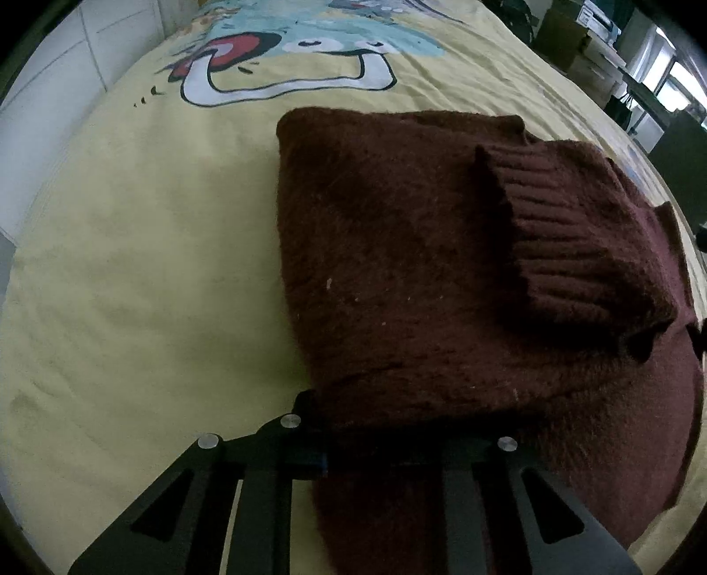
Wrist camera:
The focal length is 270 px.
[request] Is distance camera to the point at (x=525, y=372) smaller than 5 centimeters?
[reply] no
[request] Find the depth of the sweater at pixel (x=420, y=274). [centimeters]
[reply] Roughly 10.1 centimeters from the viewpoint.
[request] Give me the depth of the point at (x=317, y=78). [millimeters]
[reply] About 205 millimeters.
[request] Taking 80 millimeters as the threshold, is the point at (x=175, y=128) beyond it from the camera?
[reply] yes
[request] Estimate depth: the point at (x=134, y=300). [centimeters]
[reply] About 12.0 centimeters.
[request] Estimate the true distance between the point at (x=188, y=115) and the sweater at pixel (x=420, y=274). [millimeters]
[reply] Around 262 millimeters, point to point.
